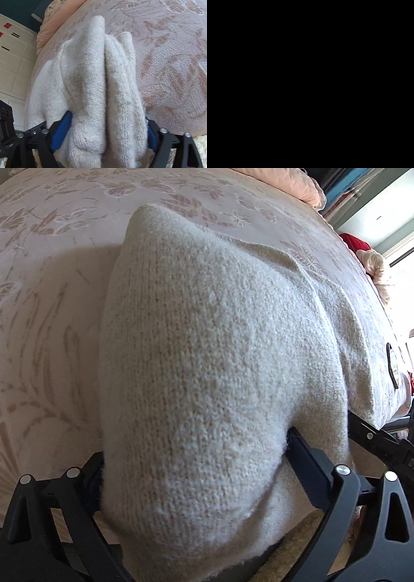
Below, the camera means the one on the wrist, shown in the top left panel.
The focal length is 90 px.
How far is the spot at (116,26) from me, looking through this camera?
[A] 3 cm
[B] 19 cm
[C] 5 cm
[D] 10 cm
B

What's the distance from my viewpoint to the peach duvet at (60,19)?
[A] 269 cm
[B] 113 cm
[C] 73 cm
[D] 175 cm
C

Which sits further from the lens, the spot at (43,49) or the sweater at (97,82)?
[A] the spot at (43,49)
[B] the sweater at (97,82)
A

